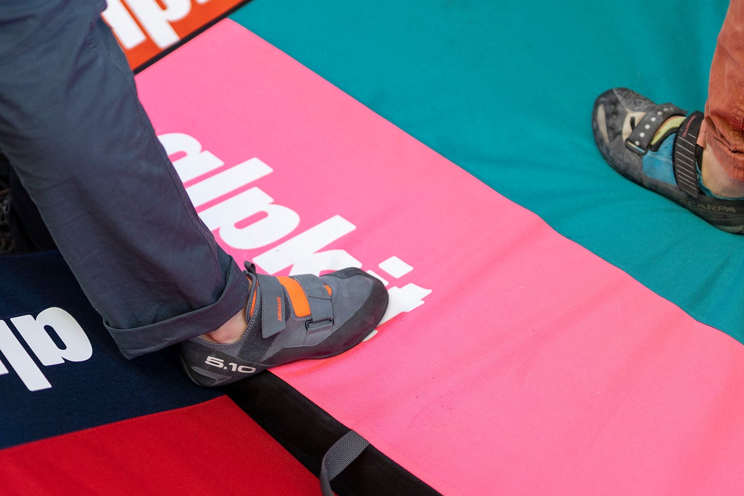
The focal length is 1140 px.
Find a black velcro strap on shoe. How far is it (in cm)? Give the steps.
Position in the image: (688, 154)
Edges: (688, 194), (692, 112)
Size in the image = √((692 − 688)² + (194 − 112)²) = 82 px
True size ≈ 11.1 cm
Distance from the camera = focal length × true size / size in the image = 1140 × 11.1 / 82 = 154.3 cm
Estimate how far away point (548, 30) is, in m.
1.827
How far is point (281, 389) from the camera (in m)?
1.381
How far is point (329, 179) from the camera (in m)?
1.628
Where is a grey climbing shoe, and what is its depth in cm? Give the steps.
Position in the image: (290, 324)
Edges: (186, 367), (384, 288)
Size in the image = √((384 − 186)² + (367 − 288)²) = 213 px
True size ≈ 25.4 cm
Distance from the camera = focal length × true size / size in the image = 1140 × 25.4 / 213 = 135.9 cm
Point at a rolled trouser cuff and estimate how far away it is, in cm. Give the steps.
Position in the image: (185, 320)
Edges: (120, 351), (247, 290)
Size in the image = √((247 − 120)² + (351 − 290)²) = 141 px
True size ≈ 15.2 cm
Distance from the camera = focal length × true size / size in the image = 1140 × 15.2 / 141 = 122.9 cm
